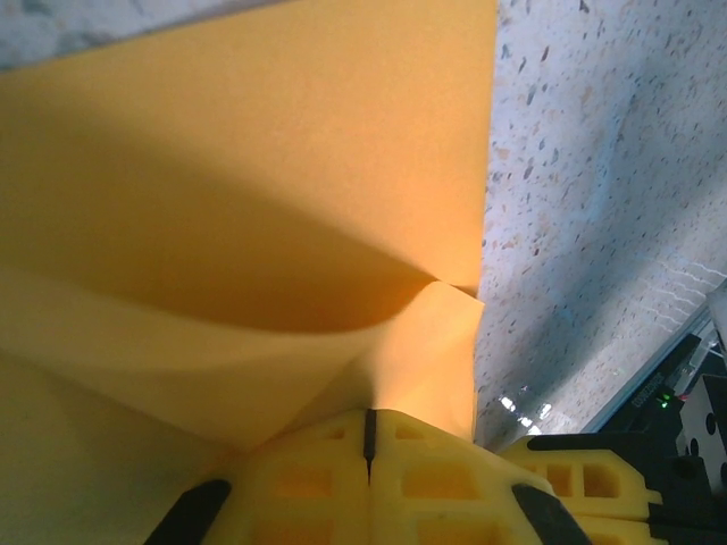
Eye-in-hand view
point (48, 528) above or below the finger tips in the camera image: below
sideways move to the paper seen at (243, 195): left by 0.6 inches
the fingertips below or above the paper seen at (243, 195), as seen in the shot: below
